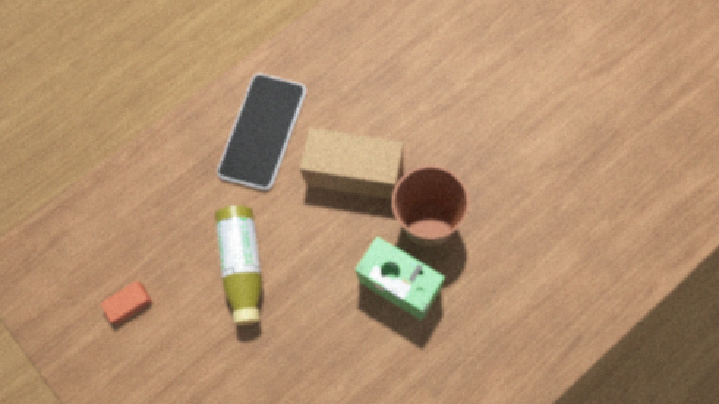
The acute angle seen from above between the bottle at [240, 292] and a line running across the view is 81°.
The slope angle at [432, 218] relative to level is 0°.
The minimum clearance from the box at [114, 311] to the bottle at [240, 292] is 9.3 cm.
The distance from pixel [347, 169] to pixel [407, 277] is 15.4 cm.
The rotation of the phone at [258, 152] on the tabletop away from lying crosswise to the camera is 73°.
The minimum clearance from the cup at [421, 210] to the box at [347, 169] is 1.2 cm.
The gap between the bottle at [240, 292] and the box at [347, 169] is 7.3 cm.
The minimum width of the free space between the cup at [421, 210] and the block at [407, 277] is 2.2 cm.
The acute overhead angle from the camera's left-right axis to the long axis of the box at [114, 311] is 33°.
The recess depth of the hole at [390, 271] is 2.1 cm.
